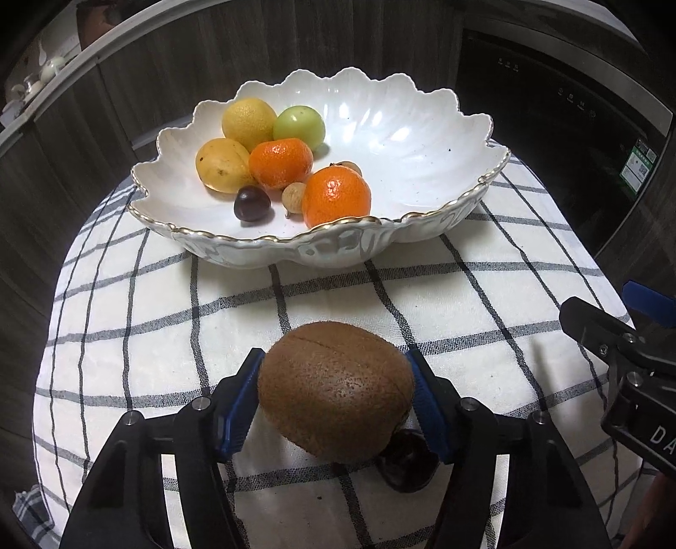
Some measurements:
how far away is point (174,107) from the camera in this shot 48.7 centimetres.
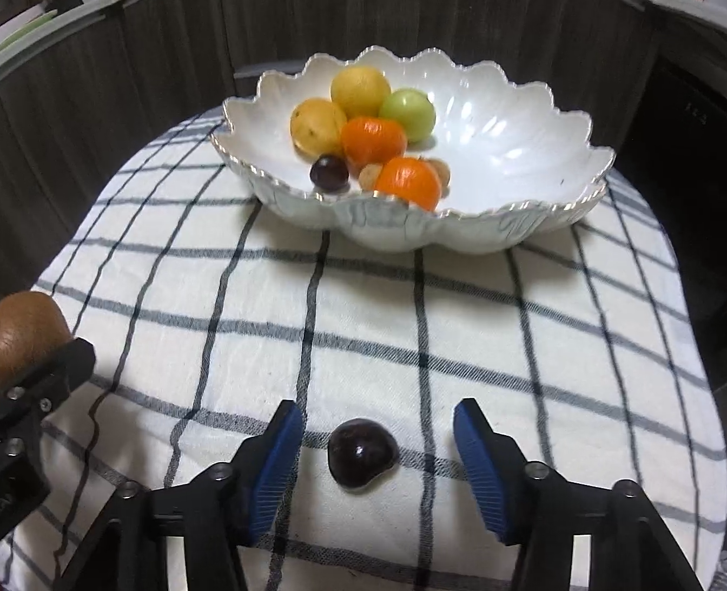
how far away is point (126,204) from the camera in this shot 25.3 centimetres.
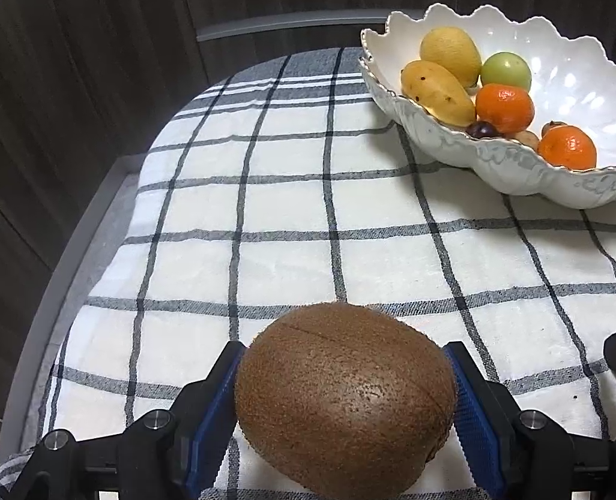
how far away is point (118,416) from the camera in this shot 16.4 centimetres.
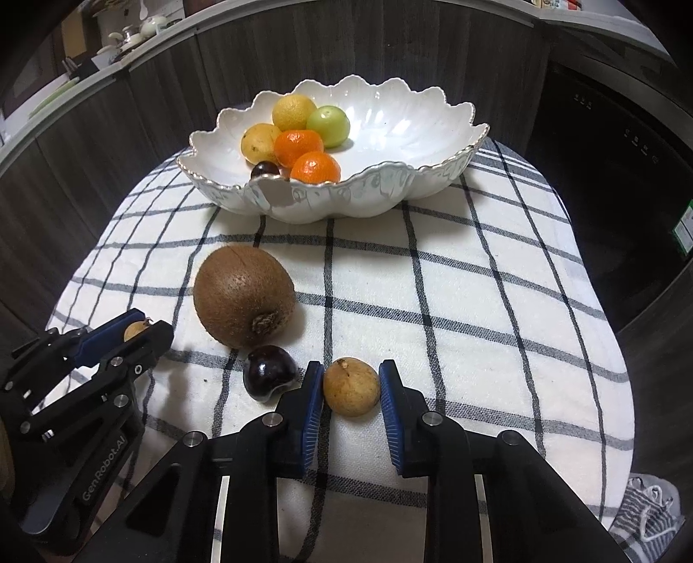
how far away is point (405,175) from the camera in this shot 13.7 centimetres.
